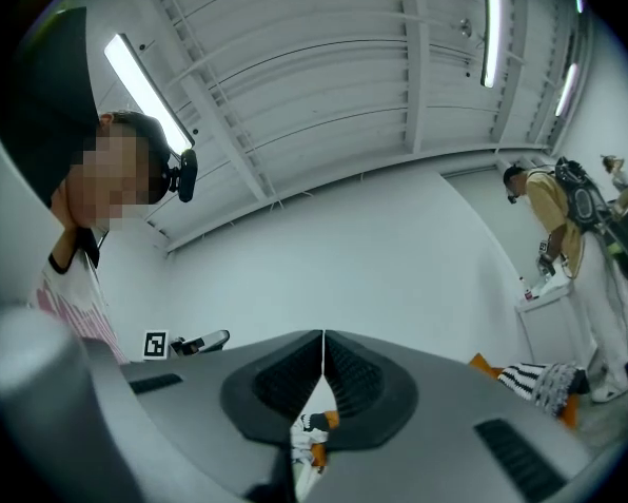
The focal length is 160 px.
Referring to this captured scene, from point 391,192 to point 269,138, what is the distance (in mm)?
1307

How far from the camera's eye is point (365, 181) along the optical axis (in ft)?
5.35

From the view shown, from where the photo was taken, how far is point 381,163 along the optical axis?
1.51 metres

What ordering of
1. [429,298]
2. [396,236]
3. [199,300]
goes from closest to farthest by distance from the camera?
[429,298] < [396,236] < [199,300]

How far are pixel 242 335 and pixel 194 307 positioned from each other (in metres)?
0.77

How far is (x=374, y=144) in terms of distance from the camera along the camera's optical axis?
1.48 m

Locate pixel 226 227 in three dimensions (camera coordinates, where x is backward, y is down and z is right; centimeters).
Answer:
(-192.8, -31.2, -114.3)

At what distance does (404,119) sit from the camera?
1.24m

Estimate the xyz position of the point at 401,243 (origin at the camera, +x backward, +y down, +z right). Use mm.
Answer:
(-1186, -69, 715)

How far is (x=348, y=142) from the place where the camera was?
1435 millimetres

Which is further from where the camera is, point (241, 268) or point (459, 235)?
point (241, 268)

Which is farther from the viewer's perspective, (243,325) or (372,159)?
(372,159)

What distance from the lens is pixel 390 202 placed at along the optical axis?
1405 mm

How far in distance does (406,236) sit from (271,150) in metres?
1.49

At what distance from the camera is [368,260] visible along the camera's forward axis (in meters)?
1.20

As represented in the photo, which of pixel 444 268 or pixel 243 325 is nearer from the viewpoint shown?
pixel 444 268

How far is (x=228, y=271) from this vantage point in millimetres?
1563

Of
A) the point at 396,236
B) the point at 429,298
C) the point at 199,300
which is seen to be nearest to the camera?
the point at 429,298

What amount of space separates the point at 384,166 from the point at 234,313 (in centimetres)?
212.0

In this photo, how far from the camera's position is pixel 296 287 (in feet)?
4.16

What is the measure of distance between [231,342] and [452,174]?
312.8 centimetres

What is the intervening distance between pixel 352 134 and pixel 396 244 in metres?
1.18

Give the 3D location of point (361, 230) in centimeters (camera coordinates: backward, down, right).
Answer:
(-135.0, -18.6, 41.9)
